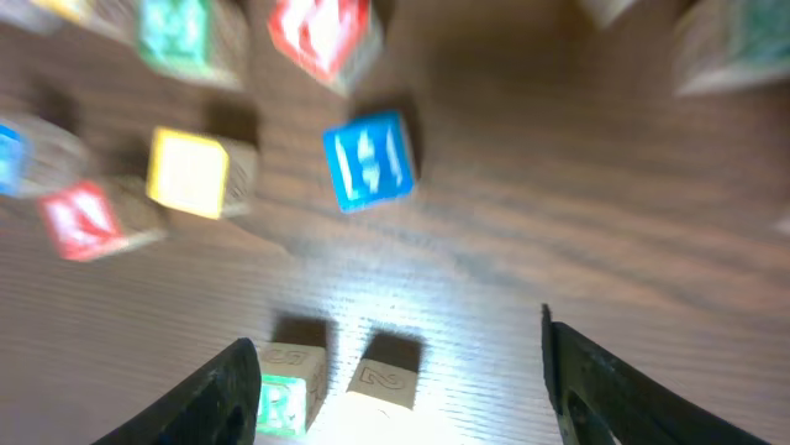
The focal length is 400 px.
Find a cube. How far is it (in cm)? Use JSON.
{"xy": [201, 171], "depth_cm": 16.5}
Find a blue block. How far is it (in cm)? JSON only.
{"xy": [368, 152], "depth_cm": 15.4}
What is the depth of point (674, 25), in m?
0.160
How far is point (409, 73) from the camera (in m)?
0.178
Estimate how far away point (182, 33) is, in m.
0.159
